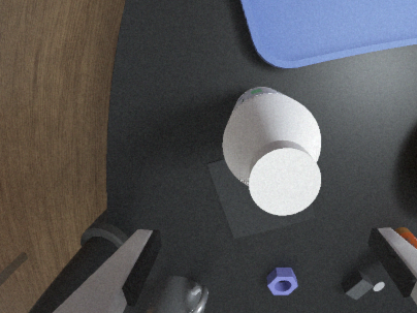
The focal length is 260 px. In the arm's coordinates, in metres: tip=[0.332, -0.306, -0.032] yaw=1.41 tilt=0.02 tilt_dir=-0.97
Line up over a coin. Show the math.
Coin: pixel (378, 286)
Where the gripper would land: (262, 188)
Gap right in the picture ≈ 0.221 m
Gap up in the picture ≈ -0.263 m
Picture right, in the arm's axes = (cos(yaw), sin(yaw)) = (cos(1.41), sin(1.41)) = (0.160, 0.987)
Picture up, in the arm's axes = (-sin(yaw), cos(yaw)) = (-0.987, 0.160)
Move = gap right × picture right + gap up × picture up = 0.221 × (0.160, 0.987) + (-0.263) × (-0.987, 0.160) = (0.295, 0.176) m
Target = tip + move = (0.332, -0.306) + (0.295, 0.176) = (0.627, -0.130) m
Distance to move = √(0.295² + 0.176²) = 0.344 m
Lined up to begin with (within 0.02 m)? 0.344 ≥ 0.02, so no
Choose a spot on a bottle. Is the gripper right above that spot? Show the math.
Bottle: pixel (278, 162)
Where the gripper would land: (262, 188)
Gap right in the picture ≈ 0.004 m
Gap up in the picture ≈ 0.026 m
Picture right, in the arm's axes = (cos(yaw), sin(yaw)) = (cos(1.41), sin(1.41)) = (0.160, 0.987)
Picture up, in the arm's axes = (-sin(yaw), cos(yaw)) = (-0.987, 0.160)
Move = gap right × picture right + gap up × picture up = 0.004 × (0.160, 0.987) + 0.026 × (-0.987, 0.160) = (-0.025, 0.008) m
Target = tip + move = (0.332, -0.306) + (-0.025, 0.008) = (0.307, -0.298) m
Distance to move = √((-0.025)² + 0.008²) = 0.026 m
Lined up (within 0.02 m)? 0.026 ≥ 0.02, so no
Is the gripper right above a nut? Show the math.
Nut: pixel (282, 285)
Where the gripper would land: (262, 188)
Gap right in the picture ≈ 0.049 m
Gap up in the picture ≈ -0.233 m
Picture right, in the arm's axes = (cos(yaw), sin(yaw)) = (cos(1.41), sin(1.41)) = (0.160, 0.987)
Picture up, in the arm's axes = (-sin(yaw), cos(yaw)) = (-0.987, 0.160)
Move = gap right × picture right + gap up × picture up = 0.049 × (0.160, 0.987) + (-0.233) × (-0.987, 0.160) = (0.238, 0.011) m
Target = tip + move = (0.332, -0.306) + (0.238, 0.011) = (0.570, -0.295) m
Distance to move = √(0.238² + 0.011²) = 0.238 m
Lined up (within 0.02 m)? 0.238 ≥ 0.02, so no
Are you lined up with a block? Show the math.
Block: pixel (356, 284)
Where the gripper would land: (262, 188)
Gap right in the picture ≈ 0.161 m
Gap up in the picture ≈ -0.225 m
Picture right, in the arm's axes = (cos(yaw), sin(yaw)) = (cos(1.41), sin(1.41)) = (0.160, 0.987)
Picture up, in the arm's axes = (-sin(yaw), cos(yaw)) = (-0.987, 0.160)
Move = gap right × picture right + gap up × picture up = 0.161 × (0.160, 0.987) + (-0.225) × (-0.987, 0.160) = (0.248, 0.123) m
Target = tip + move = (0.332, -0.306) + (0.248, 0.123) = (0.580, -0.183) m
Distance to move = √(0.248² + 0.123²) = 0.277 m
Lined up (within 0.02 m)? 0.277 ≥ 0.02, so no
